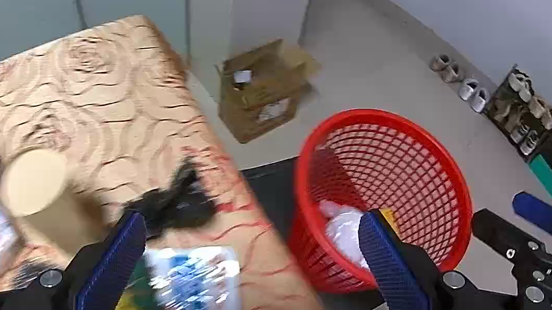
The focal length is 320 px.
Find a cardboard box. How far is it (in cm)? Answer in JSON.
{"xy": [261, 89], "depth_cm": 98.6}
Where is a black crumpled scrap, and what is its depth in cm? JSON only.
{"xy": [173, 203], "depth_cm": 21.4}
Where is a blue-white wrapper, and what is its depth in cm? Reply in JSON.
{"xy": [199, 285], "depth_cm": 21.1}
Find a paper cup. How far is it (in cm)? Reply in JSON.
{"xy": [38, 187], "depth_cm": 16.1}
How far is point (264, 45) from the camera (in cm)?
106.9
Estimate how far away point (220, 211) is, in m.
0.254
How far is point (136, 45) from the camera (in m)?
0.373
